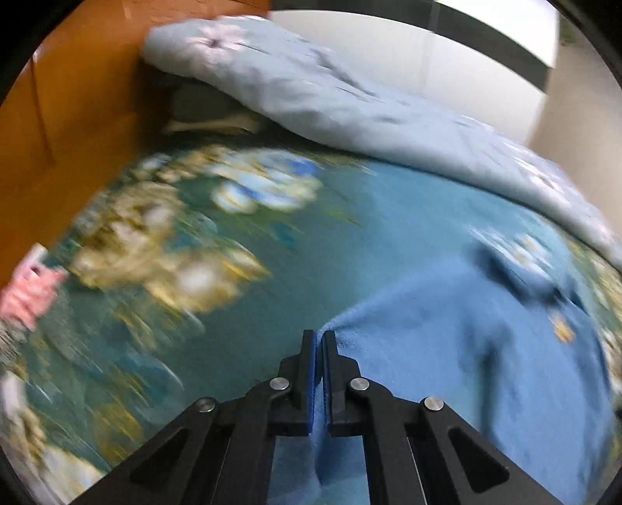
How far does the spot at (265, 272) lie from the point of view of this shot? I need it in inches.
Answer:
9.6 inches
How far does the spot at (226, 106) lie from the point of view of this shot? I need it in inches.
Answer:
15.9 inches
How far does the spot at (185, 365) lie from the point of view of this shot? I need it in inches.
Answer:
6.8 inches
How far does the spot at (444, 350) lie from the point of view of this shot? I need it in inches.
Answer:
8.1 inches
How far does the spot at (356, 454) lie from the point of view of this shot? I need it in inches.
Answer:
5.7 inches
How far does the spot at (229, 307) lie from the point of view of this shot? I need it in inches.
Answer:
8.4 inches
